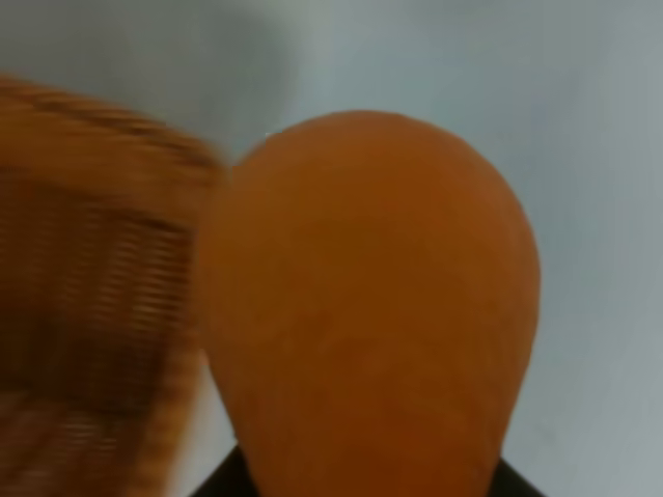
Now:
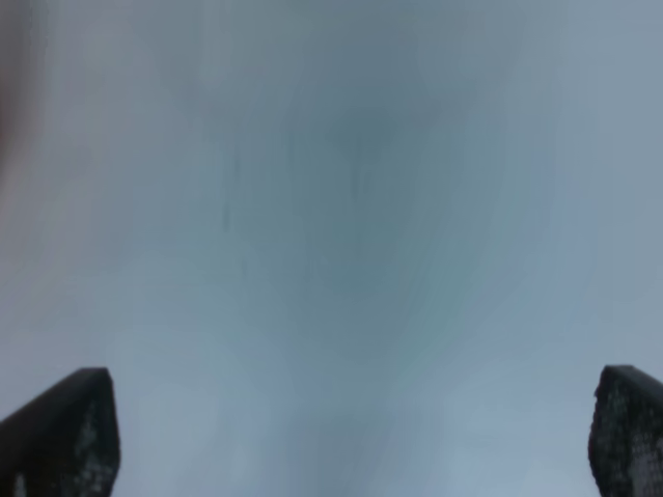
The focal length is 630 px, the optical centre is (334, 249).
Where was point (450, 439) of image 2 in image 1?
out of view
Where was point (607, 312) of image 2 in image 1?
out of view
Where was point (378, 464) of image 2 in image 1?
out of view
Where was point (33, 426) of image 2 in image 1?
on the gripper
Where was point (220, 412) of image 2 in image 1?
out of view
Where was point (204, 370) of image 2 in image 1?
out of view
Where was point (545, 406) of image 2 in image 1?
out of view
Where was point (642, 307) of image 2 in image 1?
out of view
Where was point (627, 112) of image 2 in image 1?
out of view
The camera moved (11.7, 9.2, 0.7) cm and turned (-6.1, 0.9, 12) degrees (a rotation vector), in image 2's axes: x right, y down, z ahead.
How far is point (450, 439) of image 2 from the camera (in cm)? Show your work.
Same point in image 1: out of view, so can't triangulate
Estimated depth: about 37.1 cm
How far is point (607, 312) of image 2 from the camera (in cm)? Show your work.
Same point in image 1: out of view, so can't triangulate
Estimated depth: about 36.3 cm
